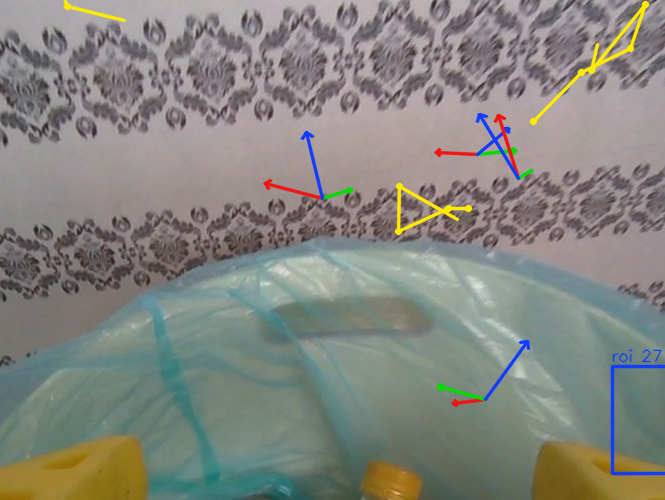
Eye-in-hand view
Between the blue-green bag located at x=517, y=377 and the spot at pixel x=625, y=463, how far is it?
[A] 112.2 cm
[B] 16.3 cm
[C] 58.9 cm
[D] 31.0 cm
B
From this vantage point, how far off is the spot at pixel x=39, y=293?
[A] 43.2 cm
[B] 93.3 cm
A
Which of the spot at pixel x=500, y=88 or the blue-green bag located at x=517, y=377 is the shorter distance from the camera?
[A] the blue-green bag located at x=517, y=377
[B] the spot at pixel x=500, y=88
A
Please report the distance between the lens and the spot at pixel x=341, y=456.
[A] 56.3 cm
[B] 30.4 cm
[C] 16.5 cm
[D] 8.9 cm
B
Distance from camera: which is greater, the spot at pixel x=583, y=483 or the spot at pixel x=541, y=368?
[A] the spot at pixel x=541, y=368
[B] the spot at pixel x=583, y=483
A
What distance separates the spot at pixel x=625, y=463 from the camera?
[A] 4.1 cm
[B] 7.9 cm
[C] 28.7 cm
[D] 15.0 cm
B
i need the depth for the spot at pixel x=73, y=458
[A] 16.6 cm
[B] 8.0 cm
B
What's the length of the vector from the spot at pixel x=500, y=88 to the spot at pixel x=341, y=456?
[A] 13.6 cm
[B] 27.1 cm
B
